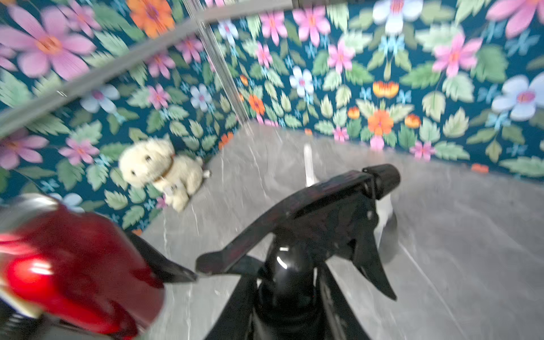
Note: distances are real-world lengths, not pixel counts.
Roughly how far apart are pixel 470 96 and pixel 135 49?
0.834 meters

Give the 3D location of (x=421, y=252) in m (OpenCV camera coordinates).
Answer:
(0.292, 0.168, 0.399)

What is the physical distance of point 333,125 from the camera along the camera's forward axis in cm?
66.5

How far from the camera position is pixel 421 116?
1.601 feet

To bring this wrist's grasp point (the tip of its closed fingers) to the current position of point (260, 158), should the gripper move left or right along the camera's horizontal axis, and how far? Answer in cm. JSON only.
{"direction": "left", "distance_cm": 7.4}

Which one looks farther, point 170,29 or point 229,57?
point 229,57

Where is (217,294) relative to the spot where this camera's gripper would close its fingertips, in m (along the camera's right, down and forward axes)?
(-0.150, 0.230, 0.351)

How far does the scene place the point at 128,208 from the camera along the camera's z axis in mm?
631

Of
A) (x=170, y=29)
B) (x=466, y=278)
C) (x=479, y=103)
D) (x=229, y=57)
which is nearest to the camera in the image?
(x=466, y=278)

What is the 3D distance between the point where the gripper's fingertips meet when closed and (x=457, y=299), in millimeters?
433

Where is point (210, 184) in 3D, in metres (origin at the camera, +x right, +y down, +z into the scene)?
(-0.253, 0.061, 0.683)

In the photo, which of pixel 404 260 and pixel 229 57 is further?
pixel 229 57

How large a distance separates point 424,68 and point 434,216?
12.18 inches

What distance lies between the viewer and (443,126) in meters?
0.475

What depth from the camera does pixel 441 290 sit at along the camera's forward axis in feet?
1.159

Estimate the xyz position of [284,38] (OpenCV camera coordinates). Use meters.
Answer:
(0.010, -0.343, 0.550)

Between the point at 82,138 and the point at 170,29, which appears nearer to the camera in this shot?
the point at 82,138

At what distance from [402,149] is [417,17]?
32.1cm

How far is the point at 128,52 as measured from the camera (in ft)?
1.708

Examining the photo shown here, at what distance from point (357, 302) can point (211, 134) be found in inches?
29.02

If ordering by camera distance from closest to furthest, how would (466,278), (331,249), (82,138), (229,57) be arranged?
(331,249) → (466,278) → (82,138) → (229,57)

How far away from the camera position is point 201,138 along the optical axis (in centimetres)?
78.6

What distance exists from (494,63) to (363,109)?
264 mm

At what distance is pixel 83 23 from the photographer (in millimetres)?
457

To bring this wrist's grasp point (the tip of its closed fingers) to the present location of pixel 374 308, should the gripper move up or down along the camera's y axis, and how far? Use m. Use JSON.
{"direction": "down", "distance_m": 0.201}

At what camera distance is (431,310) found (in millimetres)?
340

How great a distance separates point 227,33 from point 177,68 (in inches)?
8.03
